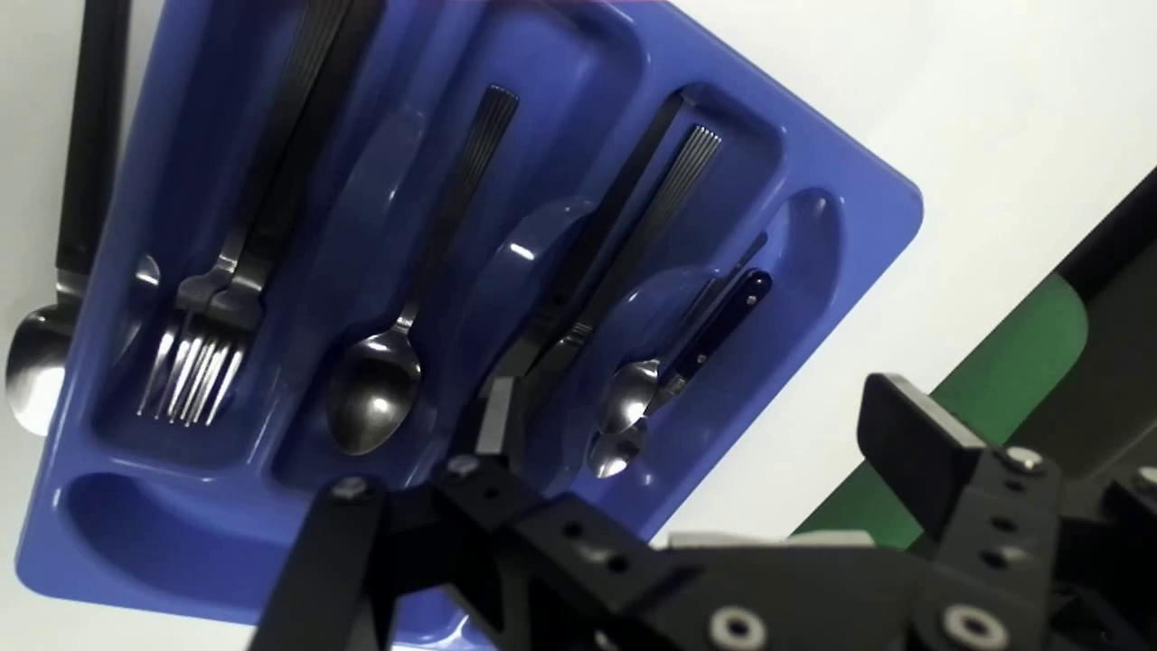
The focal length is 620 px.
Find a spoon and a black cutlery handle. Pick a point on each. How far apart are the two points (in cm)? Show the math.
Spoon: at (616, 448), depth ≈ 34.1 cm
Black cutlery handle: at (753, 287), depth ≈ 31.3 cm
Difference in the image plane ≈ 11.0 cm
Depth difference = 34.1 - 31.3 = 2.8 cm
Total distance = sqrt(difference in the image plane^2 + depth difference^2) = sqrt(11.0^2 + 2.8^2) = 11.4 cm
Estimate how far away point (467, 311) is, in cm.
28.9
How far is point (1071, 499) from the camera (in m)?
0.108
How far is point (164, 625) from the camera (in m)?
0.375
